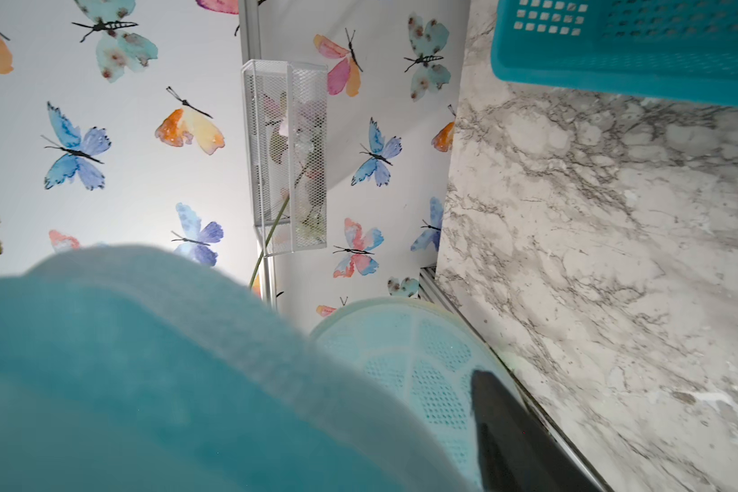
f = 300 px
[request] What's the approach-axis offset to the rectangular teal slotted plastic basket at (655, 25) from the fingertips? Reply in plain English.
[reply] In the gripper's forward direction, the gap from the tips to the rectangular teal slotted plastic basket at (655, 25) measures 26.5 cm.
[request] How far must I translate sideways so my jaws align with the rectangular teal slotted plastic basket at (655, 25)? Reply in plain English.
[reply] Taken left-right from the claw, the rectangular teal slotted plastic basket at (655, 25) is located 26.4 cm right.
[request] Should the gripper go up or down in the onboard camera view so it's aimed squarely at the rectangular teal slotted plastic basket at (655, 25)? Reply in plain English.
[reply] Seen from the hand camera, aiming at the rectangular teal slotted plastic basket at (655, 25) calls for a shift up.
